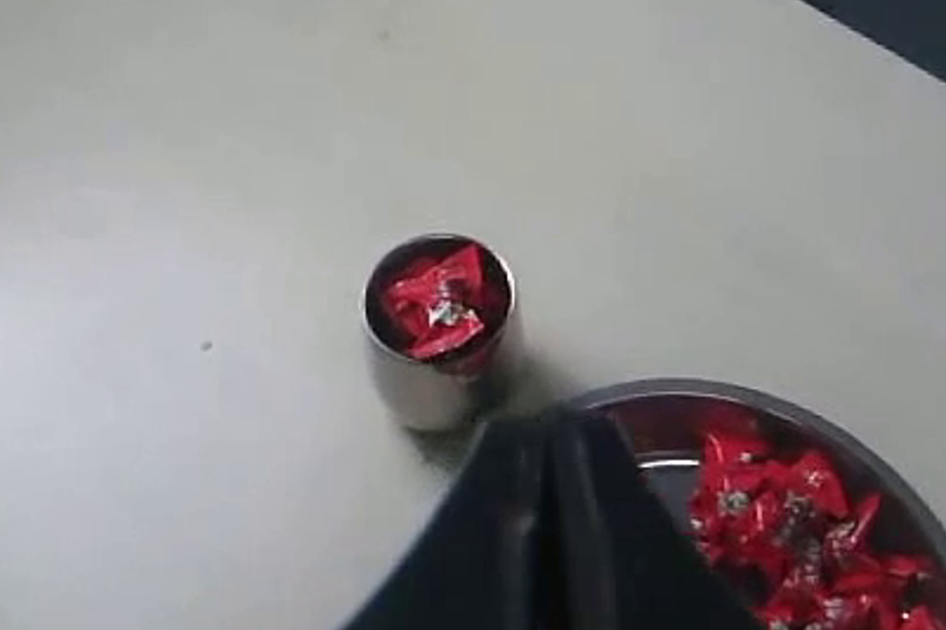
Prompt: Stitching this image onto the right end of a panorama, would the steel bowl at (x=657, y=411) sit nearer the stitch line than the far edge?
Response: No.

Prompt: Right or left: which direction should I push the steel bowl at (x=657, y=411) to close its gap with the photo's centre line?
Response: Left.

